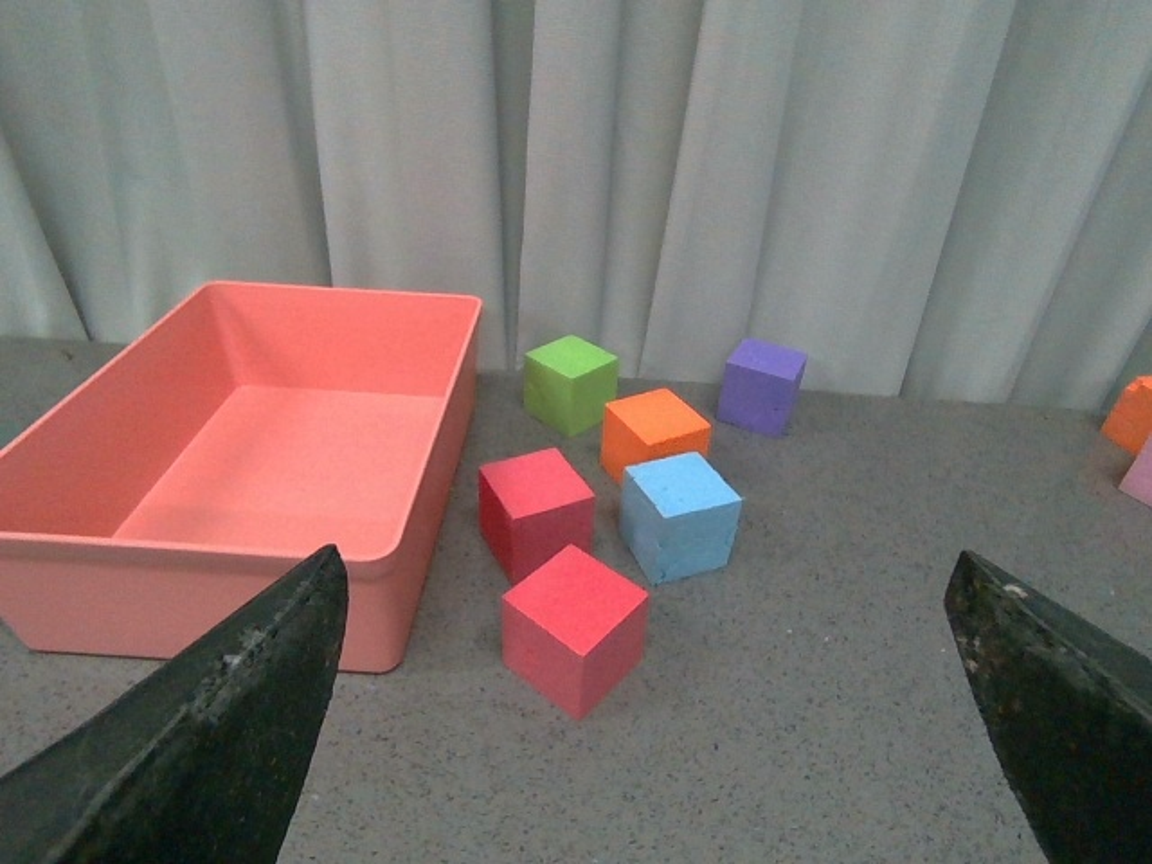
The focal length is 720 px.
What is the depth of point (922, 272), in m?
0.664
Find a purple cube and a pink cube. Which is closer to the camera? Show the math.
Purple cube: pixel (762, 369), depth ≈ 63.3 cm
Pink cube: pixel (573, 616), depth ≈ 38.6 cm
Comparison: 38.6 < 63.3
Closer: pink cube
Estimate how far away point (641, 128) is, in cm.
61.8
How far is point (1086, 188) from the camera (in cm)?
60.1
